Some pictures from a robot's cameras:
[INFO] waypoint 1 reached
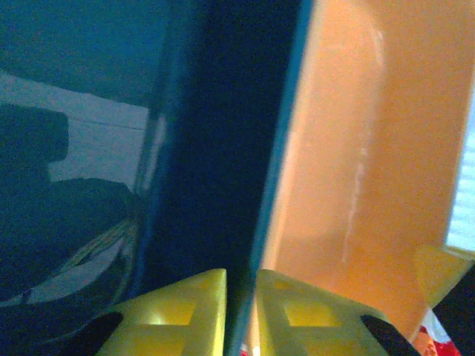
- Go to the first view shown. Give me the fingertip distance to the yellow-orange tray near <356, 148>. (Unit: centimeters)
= 17.4
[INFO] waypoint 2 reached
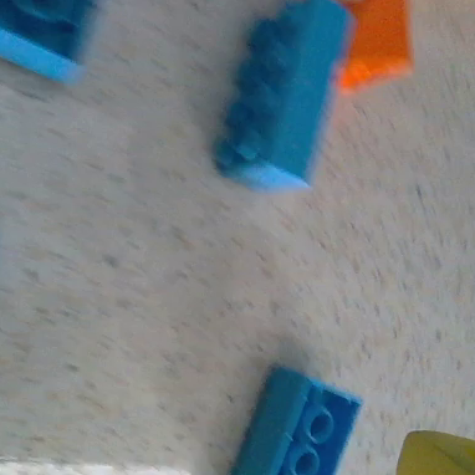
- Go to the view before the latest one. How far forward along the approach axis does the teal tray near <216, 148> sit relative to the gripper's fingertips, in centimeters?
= 3.8
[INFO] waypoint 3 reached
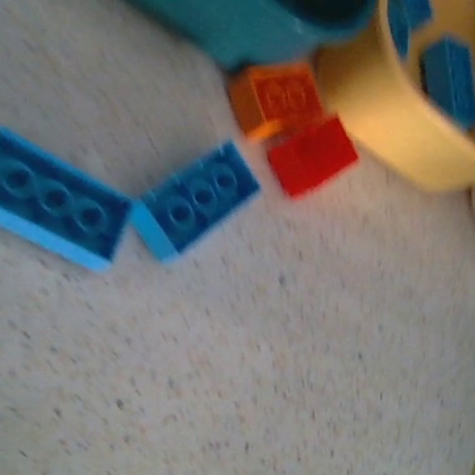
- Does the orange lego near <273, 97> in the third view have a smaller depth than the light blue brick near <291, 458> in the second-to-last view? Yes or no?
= No
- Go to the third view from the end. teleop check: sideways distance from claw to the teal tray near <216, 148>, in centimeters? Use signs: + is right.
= -1.0
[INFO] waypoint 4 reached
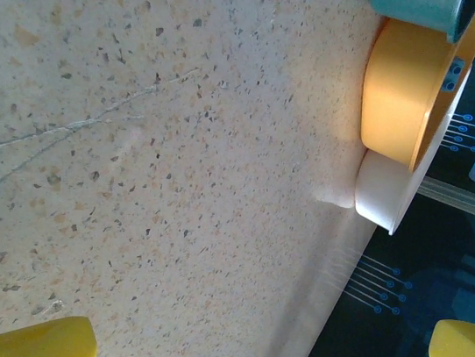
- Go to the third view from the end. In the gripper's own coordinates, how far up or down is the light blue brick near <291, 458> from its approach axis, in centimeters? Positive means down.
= +7.3
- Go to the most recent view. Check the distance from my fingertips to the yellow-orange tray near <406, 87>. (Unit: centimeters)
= 25.7
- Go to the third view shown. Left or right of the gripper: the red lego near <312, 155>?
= right
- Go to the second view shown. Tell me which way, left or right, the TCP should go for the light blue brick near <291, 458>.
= right
